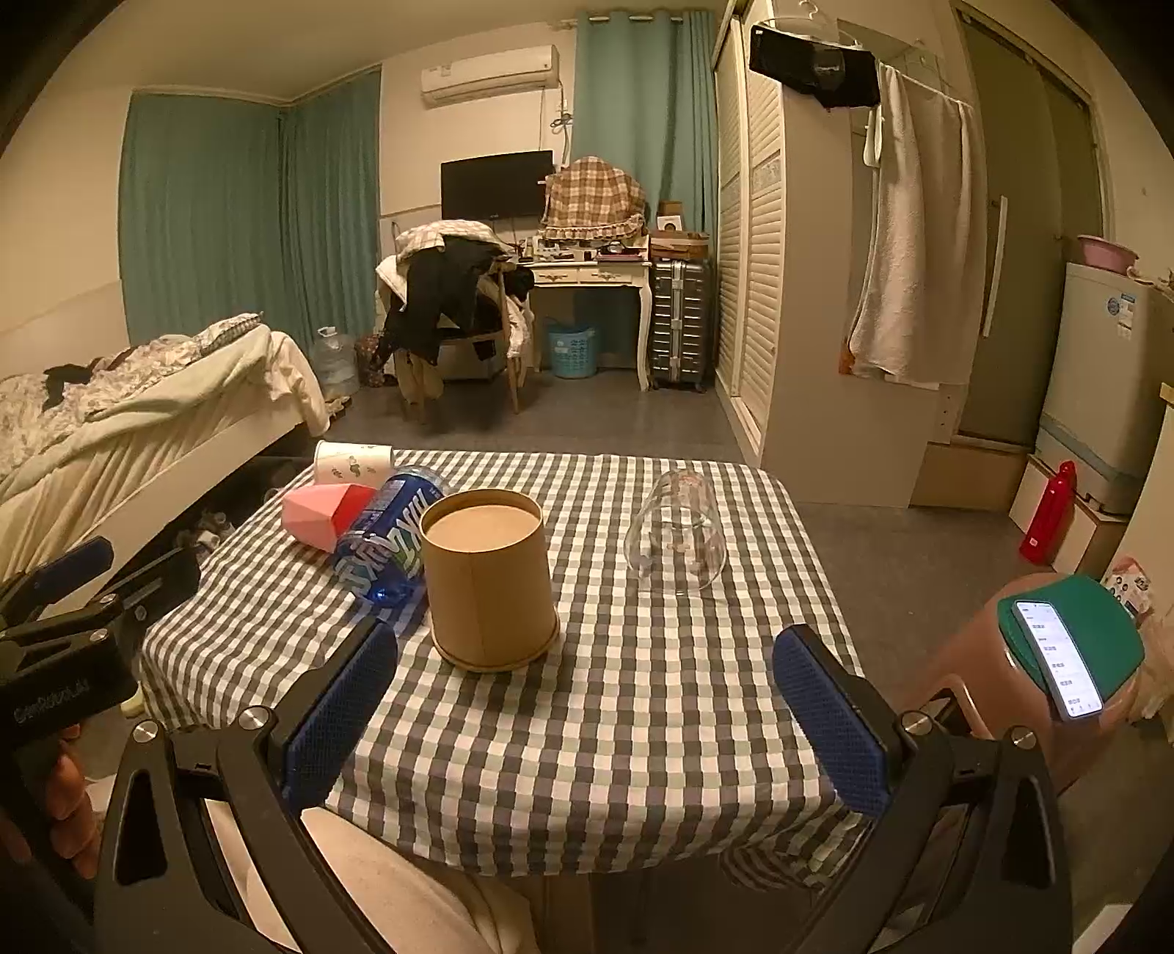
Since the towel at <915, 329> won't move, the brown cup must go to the right in the image to meet it.
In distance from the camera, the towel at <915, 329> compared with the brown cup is farther.
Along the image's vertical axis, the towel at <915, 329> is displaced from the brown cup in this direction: up.
